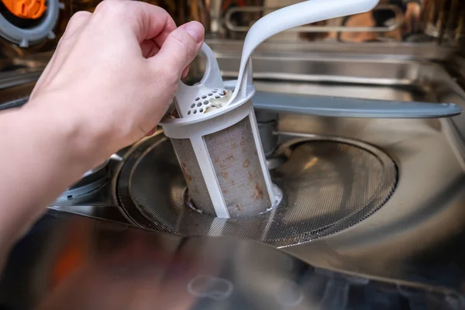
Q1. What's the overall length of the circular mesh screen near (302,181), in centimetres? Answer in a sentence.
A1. The length of the circular mesh screen near (302,181) is about 24.5 centimetres.

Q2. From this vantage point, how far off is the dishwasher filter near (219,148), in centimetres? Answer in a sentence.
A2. The dishwasher filter near (219,148) has a depth from the camera of 45.3 centimetres.

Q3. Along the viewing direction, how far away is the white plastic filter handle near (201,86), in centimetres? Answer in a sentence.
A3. Measured from the camera, the white plastic filter handle near (201,86) is 44.7 centimetres away.

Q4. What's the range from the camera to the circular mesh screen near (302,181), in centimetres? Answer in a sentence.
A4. The circular mesh screen near (302,181) lies at roughly 55.9 centimetres from the camera.

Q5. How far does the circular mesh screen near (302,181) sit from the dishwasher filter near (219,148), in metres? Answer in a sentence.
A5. The distance of the dishwasher filter near (219,148) from the circular mesh screen near (302,181) is about 0.134 metres.

